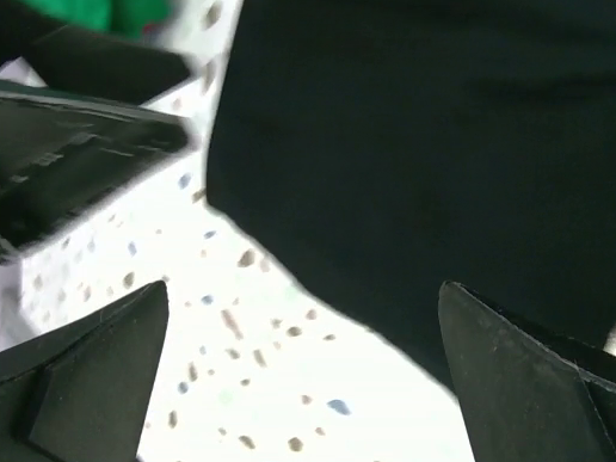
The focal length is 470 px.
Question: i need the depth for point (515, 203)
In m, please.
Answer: 0.227 meters

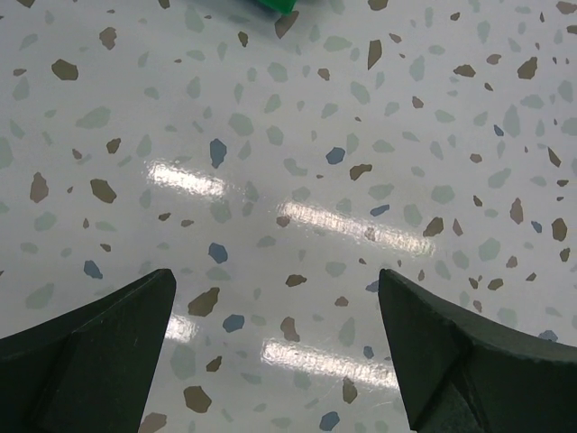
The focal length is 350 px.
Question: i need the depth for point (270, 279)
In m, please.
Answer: 0.256 meters

